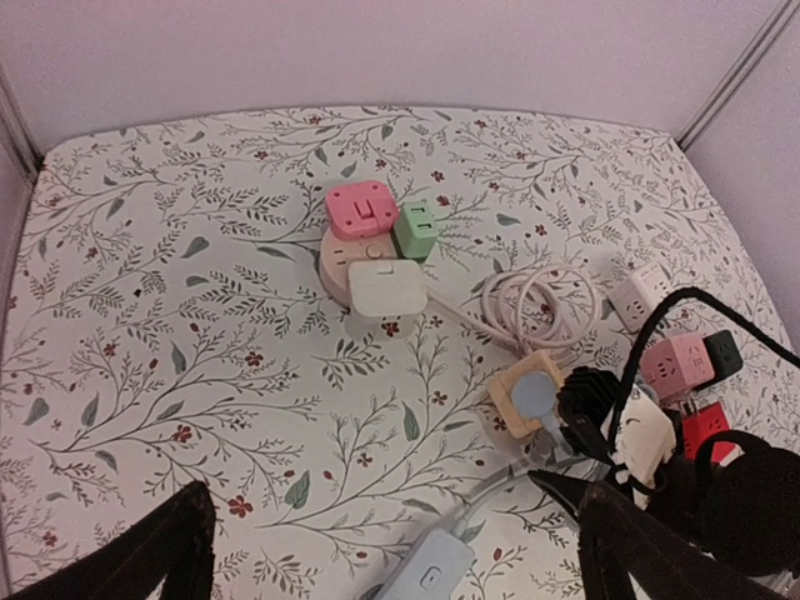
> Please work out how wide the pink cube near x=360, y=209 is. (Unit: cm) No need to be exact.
It's about 7cm across.
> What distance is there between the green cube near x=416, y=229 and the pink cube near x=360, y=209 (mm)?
That's roughly 66mm.
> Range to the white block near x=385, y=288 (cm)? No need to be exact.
Looks like 36cm.
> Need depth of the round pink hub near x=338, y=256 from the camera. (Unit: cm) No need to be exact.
Depth: 39cm.
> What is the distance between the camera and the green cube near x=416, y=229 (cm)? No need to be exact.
36cm, roughly.
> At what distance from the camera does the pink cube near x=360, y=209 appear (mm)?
Maybe 397mm.
